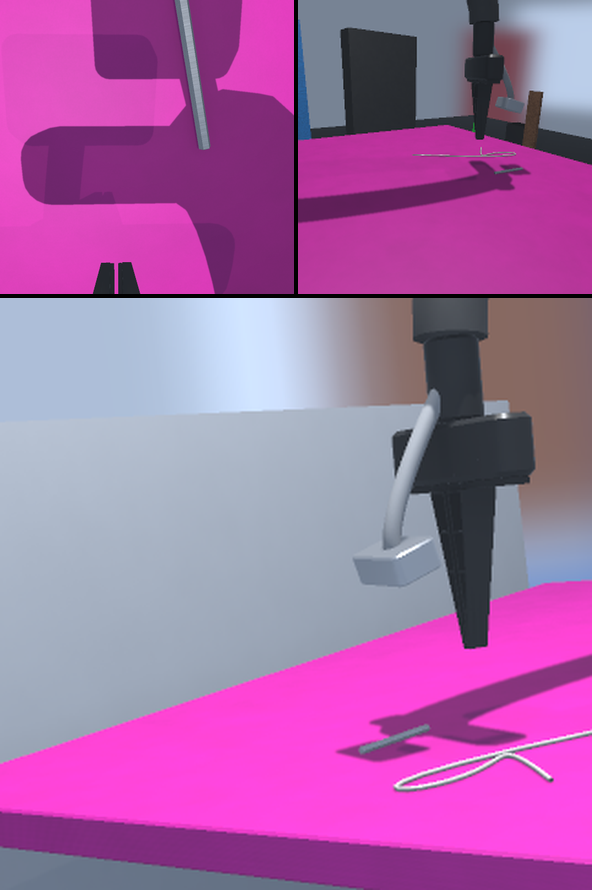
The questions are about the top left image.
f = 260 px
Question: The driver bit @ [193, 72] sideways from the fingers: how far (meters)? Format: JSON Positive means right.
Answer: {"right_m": 0.035}

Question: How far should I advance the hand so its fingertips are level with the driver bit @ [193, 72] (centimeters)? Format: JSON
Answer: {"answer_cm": 6.3}

